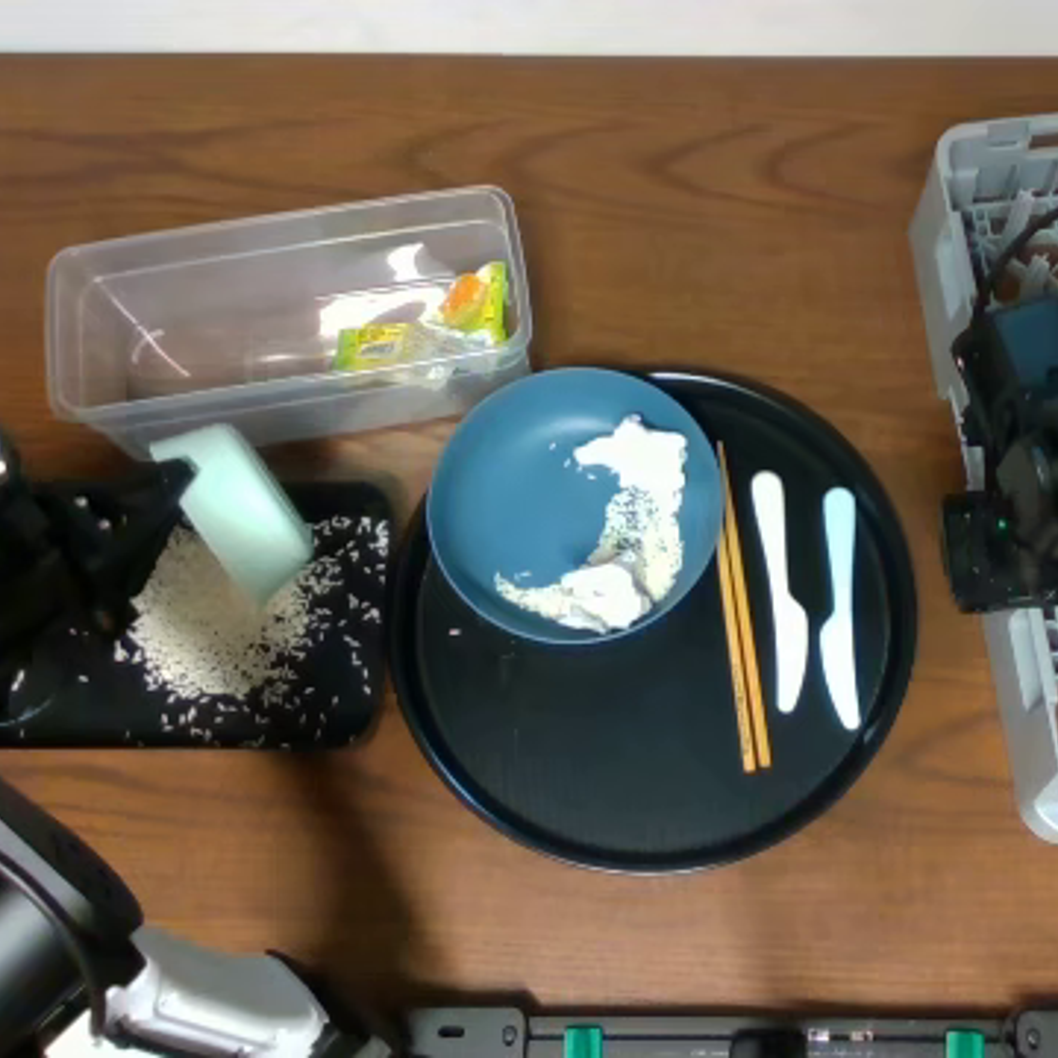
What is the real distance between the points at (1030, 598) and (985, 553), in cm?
3.5
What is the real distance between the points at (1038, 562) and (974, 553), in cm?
5.3
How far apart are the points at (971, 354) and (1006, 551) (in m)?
0.112
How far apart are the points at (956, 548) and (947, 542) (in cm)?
0.6
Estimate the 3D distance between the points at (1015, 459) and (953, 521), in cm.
15.0
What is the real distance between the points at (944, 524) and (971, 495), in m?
0.024
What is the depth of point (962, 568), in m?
0.758
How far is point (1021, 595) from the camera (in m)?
0.754
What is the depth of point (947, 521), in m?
0.767
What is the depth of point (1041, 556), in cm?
70.6
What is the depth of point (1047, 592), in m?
0.755
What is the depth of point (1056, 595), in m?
0.755
